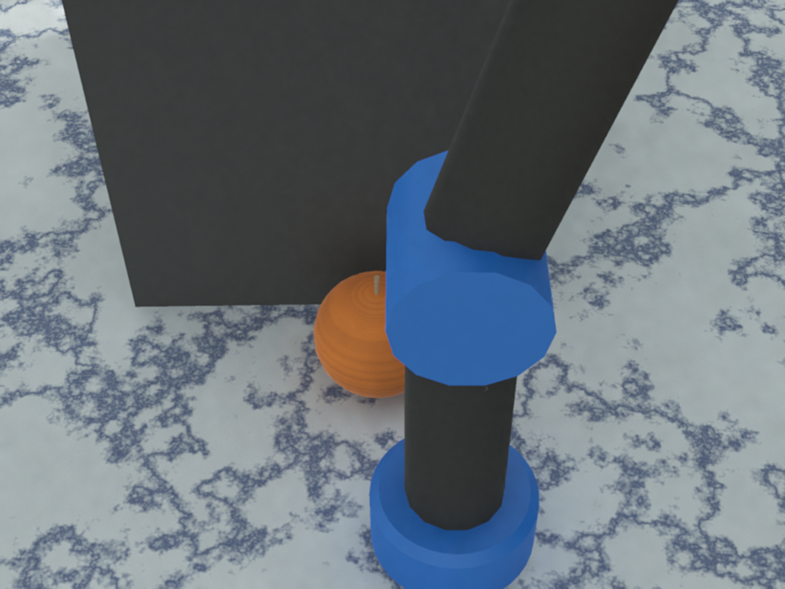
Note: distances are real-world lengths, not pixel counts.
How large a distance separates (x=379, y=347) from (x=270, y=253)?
9.0cm

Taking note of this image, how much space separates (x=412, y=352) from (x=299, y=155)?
18.4 centimetres

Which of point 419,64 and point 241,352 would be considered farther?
point 241,352

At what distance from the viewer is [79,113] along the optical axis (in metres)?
0.714

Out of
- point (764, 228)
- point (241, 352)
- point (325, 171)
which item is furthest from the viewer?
point (764, 228)

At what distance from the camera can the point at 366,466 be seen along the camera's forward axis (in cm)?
52.7

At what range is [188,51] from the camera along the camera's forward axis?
1.596 feet

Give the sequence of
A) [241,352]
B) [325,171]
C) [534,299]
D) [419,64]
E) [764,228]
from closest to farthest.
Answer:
[534,299] → [419,64] → [325,171] → [241,352] → [764,228]

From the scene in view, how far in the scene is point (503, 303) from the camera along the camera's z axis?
13.96 inches

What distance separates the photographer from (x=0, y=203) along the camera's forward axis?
65.6 centimetres

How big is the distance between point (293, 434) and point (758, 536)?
21.3cm

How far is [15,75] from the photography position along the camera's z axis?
29.27 inches

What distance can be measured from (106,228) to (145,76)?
0.165 m

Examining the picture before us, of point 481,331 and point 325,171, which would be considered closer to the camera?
point 481,331

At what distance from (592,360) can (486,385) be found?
0.605 ft

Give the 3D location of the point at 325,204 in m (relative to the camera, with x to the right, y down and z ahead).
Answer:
(-0.032, -0.043, 0.549)

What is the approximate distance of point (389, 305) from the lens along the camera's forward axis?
1.198 ft

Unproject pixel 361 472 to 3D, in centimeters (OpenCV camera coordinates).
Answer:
(-1.4, 8.1, 52.5)

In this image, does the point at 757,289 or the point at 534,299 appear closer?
the point at 534,299

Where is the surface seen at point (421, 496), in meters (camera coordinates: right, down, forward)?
(0.011, 0.080, 0.455)

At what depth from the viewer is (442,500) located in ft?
1.471

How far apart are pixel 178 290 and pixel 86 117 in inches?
7.12

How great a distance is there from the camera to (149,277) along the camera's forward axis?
1.912 feet
